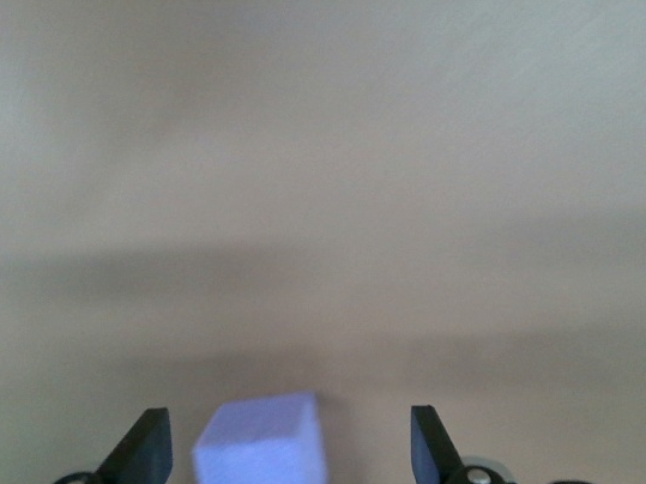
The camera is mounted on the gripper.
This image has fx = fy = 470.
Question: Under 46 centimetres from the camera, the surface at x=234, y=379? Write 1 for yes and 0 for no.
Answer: 1

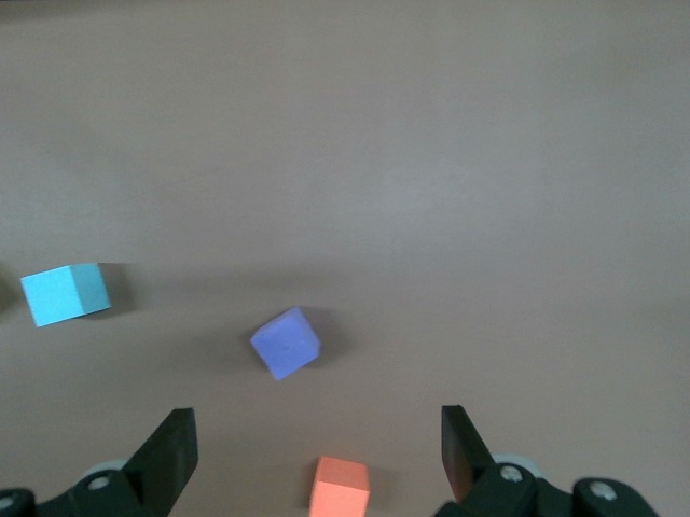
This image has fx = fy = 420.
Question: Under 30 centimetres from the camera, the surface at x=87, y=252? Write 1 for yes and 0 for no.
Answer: 0

